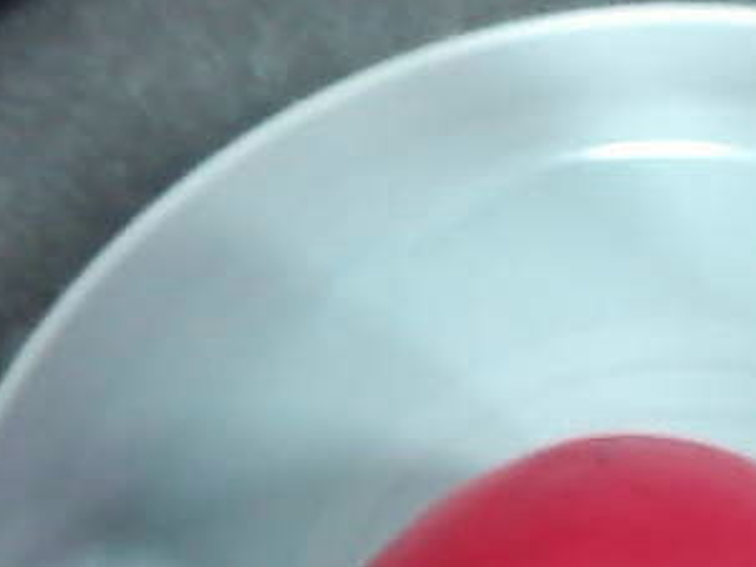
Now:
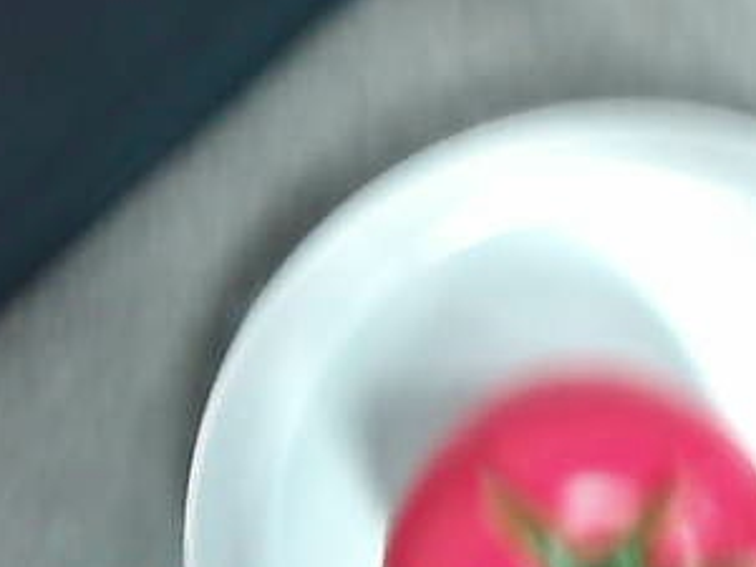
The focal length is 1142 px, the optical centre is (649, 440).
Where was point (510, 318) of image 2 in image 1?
[498, 374]
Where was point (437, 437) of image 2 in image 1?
out of view
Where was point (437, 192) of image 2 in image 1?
[375, 158]
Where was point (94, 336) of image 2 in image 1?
out of view
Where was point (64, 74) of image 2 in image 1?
out of view
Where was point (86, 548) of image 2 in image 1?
out of view
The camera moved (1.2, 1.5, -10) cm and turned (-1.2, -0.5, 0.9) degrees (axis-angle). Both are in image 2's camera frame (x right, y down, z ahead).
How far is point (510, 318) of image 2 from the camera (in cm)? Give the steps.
In image 1: (498, 374)
Lens distortion: small
Without the rotation = (498, 374) rotated by (1.2, 0.5, -0.9) degrees = (507, 352)
Parallax in y = 352 - 318 = 34 px
Pixels from centre = 352 - 440 = -88 px
Depth = (focal length × move down - pixels from centre × move ahead) / parallax = (1142 × 1.5 - (-88) × (-10)) / 34 = (1713 - 880) / 34 = 833 / 34 = 24.5 cm
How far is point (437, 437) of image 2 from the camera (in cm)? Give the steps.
In image 1: out of view, so can't triangulate
Depth by eye ≈ 25.2 cm
